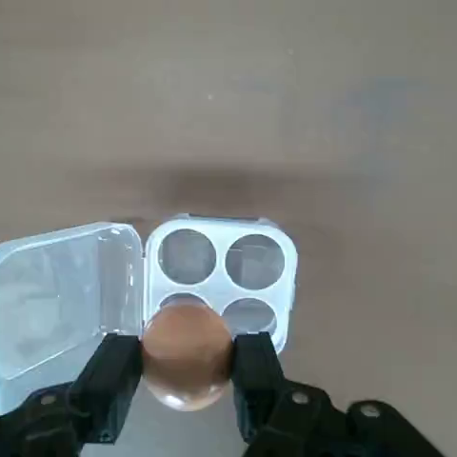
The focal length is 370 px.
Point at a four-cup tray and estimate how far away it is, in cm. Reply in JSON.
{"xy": [223, 269], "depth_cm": 25.4}
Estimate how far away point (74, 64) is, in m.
0.253
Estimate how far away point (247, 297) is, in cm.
25.8
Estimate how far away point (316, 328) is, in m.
0.296
